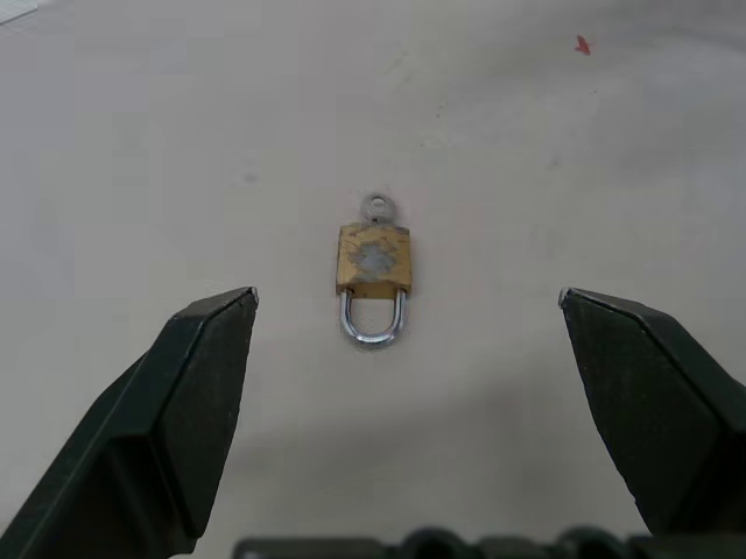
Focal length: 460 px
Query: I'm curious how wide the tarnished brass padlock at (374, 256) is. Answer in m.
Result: Probably around 0.023 meters.
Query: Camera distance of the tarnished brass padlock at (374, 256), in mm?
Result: Roughly 145 millimeters from the viewpoint.
